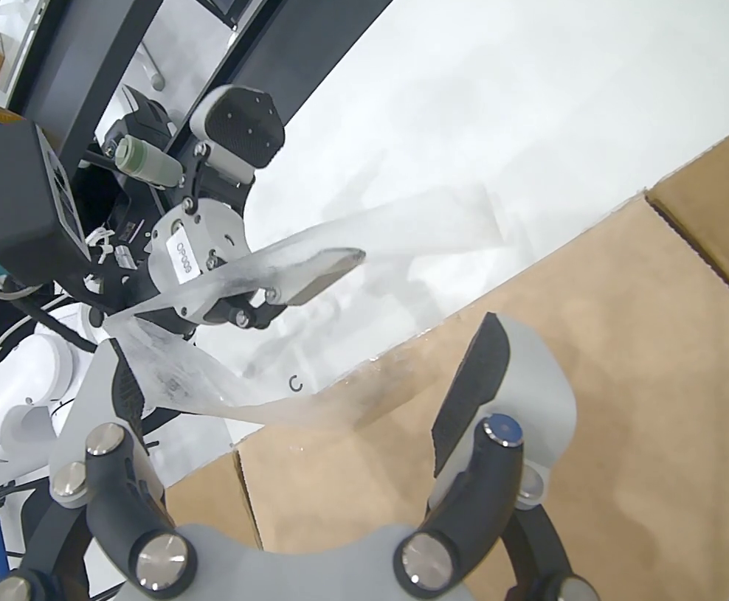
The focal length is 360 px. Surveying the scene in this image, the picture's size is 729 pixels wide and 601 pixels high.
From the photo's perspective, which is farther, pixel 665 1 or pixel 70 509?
pixel 665 1

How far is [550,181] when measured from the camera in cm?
29.1

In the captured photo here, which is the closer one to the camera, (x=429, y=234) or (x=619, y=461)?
(x=619, y=461)

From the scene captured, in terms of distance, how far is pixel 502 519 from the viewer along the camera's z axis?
0.065 m

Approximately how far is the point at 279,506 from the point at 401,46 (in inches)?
16.48

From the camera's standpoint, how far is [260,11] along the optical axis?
73.7 centimetres

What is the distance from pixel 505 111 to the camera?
1.014ft

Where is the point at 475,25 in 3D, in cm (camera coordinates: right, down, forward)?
(10.3, -25.0, 32.5)

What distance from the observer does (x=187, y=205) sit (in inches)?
7.97

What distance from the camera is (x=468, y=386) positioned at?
92 millimetres

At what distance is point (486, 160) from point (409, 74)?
0.127 meters

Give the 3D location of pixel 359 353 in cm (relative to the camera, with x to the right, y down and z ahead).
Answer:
(-0.5, 5.5, 35.7)

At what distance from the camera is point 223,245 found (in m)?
0.199

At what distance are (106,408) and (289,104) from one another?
2.459 ft

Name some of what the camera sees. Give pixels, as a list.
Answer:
- bag [234,391]

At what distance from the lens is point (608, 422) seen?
0.408 ft

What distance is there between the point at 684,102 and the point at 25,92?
920mm
